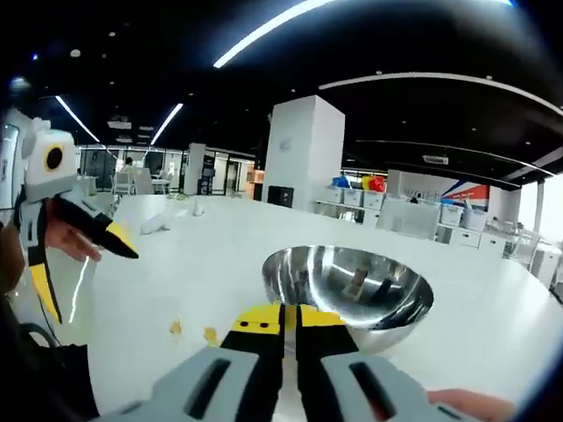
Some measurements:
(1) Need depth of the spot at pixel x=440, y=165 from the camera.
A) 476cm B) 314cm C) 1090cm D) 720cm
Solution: A) 476cm
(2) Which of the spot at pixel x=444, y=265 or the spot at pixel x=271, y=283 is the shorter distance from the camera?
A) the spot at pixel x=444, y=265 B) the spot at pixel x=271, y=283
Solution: B) the spot at pixel x=271, y=283
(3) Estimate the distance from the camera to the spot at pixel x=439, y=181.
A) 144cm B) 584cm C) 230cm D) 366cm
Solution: B) 584cm
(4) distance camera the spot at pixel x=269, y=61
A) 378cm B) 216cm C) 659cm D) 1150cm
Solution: B) 216cm
